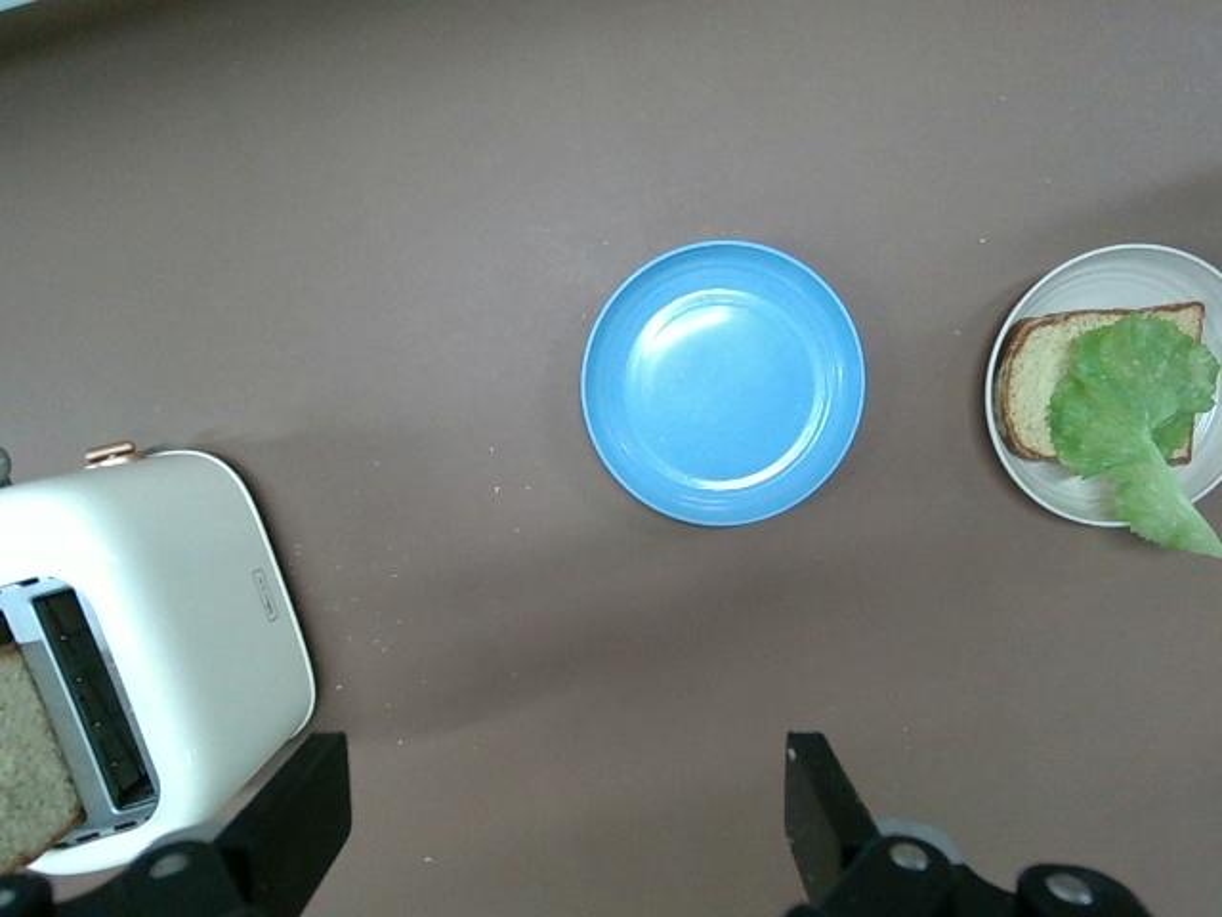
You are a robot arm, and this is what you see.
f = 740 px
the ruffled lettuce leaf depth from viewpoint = 489 mm
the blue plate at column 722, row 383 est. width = 199 mm
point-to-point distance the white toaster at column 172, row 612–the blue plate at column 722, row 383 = 376 mm
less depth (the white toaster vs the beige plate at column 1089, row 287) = The white toaster
